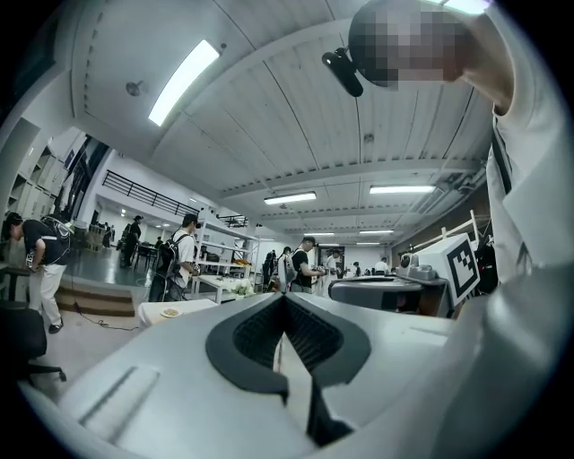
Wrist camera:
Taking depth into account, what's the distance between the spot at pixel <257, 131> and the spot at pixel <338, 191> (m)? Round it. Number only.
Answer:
2.2
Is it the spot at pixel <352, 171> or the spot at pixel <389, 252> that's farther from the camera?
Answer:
spot at pixel <389, 252>
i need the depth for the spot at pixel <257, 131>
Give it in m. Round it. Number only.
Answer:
1.7
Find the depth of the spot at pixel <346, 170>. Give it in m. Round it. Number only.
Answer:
2.1
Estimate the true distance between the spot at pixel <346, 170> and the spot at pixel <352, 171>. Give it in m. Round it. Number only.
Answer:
0.1
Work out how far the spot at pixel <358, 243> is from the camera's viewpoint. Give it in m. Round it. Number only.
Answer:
4.5
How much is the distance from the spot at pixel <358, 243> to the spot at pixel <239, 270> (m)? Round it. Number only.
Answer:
4.1
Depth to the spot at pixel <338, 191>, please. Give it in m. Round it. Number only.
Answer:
3.0
